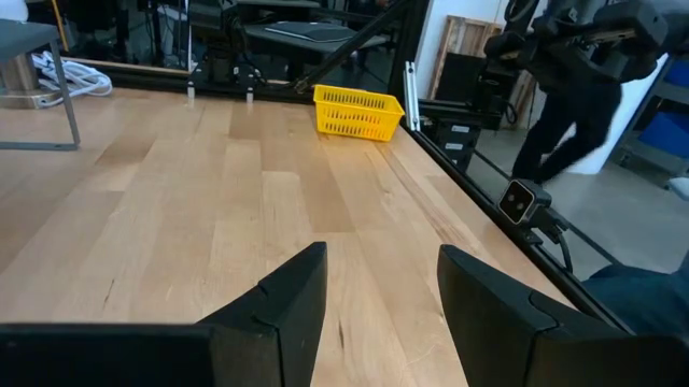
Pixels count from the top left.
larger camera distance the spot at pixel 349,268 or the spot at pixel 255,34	the spot at pixel 255,34
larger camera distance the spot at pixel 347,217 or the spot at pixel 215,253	the spot at pixel 347,217
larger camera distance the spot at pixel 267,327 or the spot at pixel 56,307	the spot at pixel 56,307
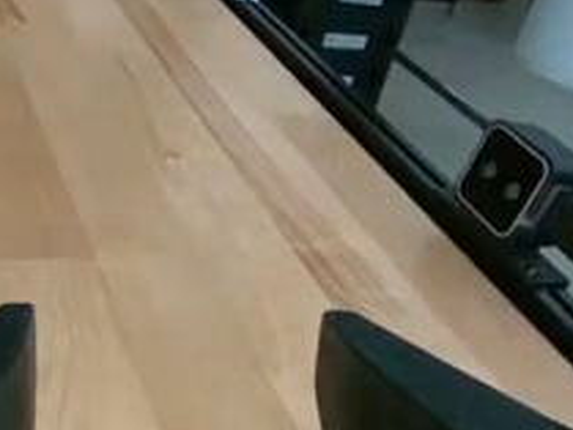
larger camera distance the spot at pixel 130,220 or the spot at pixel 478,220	the spot at pixel 478,220
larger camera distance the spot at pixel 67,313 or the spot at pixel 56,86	the spot at pixel 56,86
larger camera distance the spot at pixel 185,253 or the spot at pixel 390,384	the spot at pixel 185,253
